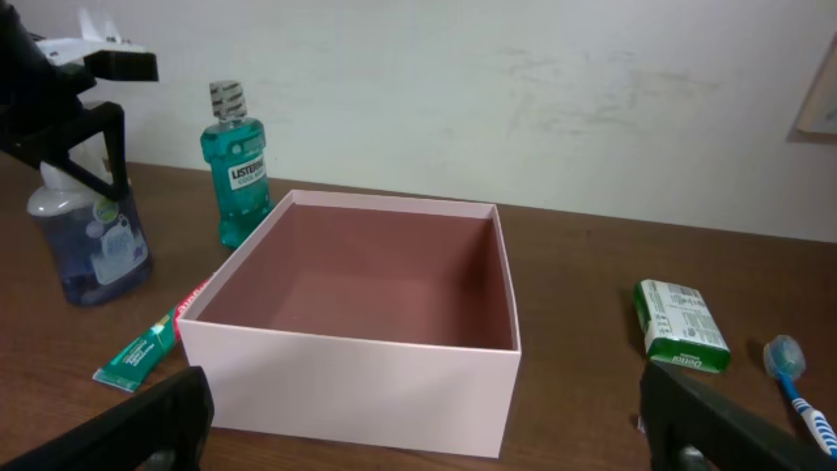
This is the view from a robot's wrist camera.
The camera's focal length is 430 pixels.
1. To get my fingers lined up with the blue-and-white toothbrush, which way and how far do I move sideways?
Right by 293 mm
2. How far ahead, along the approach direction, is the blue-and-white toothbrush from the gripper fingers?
197 mm
